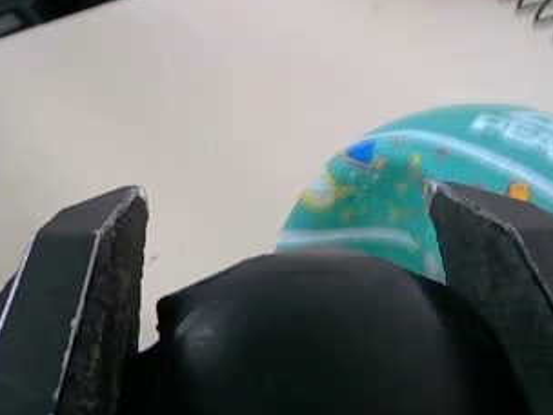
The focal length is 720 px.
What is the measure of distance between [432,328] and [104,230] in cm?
3.7

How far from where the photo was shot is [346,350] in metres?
0.07

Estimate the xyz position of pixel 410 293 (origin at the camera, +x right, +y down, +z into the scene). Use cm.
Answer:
(1.5, 1.0, 8.2)

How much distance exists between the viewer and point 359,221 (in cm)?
32.7

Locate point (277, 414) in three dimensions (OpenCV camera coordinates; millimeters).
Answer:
(0, 19, 68)

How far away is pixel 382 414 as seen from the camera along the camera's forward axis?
0.07m

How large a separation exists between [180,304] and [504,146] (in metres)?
0.23

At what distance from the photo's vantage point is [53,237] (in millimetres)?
75

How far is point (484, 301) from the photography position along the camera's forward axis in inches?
3.33

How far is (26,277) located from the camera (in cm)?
6.9

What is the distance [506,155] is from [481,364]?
22.6 centimetres

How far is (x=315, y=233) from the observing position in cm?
34.1

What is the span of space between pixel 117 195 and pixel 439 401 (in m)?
0.05

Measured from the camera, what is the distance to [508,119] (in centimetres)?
30.8

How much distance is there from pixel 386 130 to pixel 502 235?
243 millimetres

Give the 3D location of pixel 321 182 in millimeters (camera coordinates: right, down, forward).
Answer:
(19, -12, 334)

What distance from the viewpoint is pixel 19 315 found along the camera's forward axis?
65 millimetres

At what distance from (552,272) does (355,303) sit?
0.77 inches
